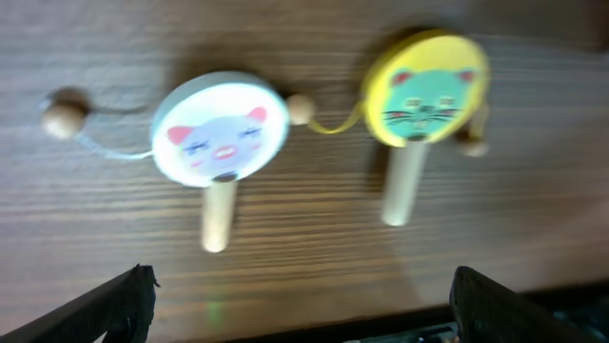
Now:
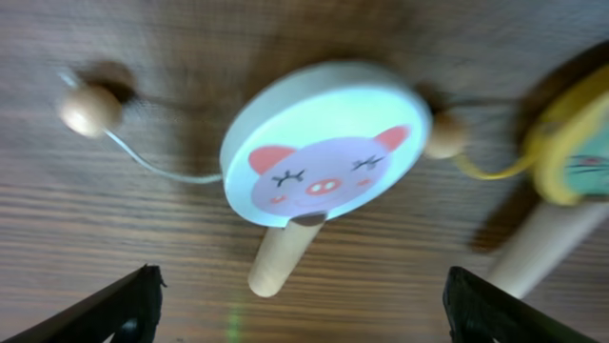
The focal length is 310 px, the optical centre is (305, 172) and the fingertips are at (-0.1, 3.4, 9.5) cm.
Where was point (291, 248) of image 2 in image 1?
[219, 202]
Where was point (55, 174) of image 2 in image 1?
[41, 174]
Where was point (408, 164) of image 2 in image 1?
[282, 131]
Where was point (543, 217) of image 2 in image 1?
[394, 160]
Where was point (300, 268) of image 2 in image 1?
[243, 230]
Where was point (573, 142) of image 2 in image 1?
[380, 102]
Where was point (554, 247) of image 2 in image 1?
[405, 179]
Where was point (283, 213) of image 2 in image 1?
[204, 175]
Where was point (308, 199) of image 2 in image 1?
[219, 162]
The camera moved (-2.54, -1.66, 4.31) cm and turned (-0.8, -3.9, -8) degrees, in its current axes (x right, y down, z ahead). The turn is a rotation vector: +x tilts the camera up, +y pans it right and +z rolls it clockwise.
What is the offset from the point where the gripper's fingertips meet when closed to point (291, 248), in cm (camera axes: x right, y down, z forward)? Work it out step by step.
In image 1: (219, 202)
Lens distortion: small
With the camera's turn undone = (219, 202) rotated by (0.8, 3.9, 8) degrees = (238, 187)
Parallax in y = 187 - 248 = -61 px
Pixels from centre = 187 - 172 = 15 px
Depth = (focal length * move down - pixels from centre * move ahead) / parallax = (310 * (-1.66) - 15 * 4.31) / (-61) = (-514.6 - 64.65) / (-61) = -579.25 / (-61) = 9.5 cm
Right of the camera = (x - centre x) * depth / focal length = (291 - 305) * 9.5 / 310 = -0.4 cm
Down from the camera = (y - centre y) * depth / focal length = (248 - 172) * 9.5 / 310 = 2.3 cm
Offset = (right, down, depth) - fingertips = (-0.4, 2.3, 9.5) - (-0.1, 3.4, 9.5) = (-0.3, -1.1, 0.0) cm
Between the fingers? yes
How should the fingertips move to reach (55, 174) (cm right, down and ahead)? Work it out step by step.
In image 1: (41, 174)
Lens distortion: small
With the camera's turn undone = (41, 174) rotated by (0.8, 3.9, 8) degrees = (78, 136)
Parallax in y = 136 - 174 = -38 px
Pixels from centre = 136 - 172 = -36 px
Depth = (focal length * move down - pixels from centre * move ahead) / parallax = (310 * (-1.66) - (-36) * 4.31) / (-38) = (-514.6 - (-155.16)) / (-38) = -359.44 / (-38) = 9.5 cm
Right of the camera = (x - centre x) * depth / focal length = (55 - 305) * 9.5 / 310 = -7.7 cm
Down from the camera = (y - centre y) * depth / focal length = (174 - 172) * 9.5 / 310 = 0.1 cm
Offset = (right, down, depth) - fingertips = (-7.7, 0.1, 9.5) - (-0.1, 3.4, 9.5) = (-7.6, -3.3, 0.0) cm
Between the fingers? no
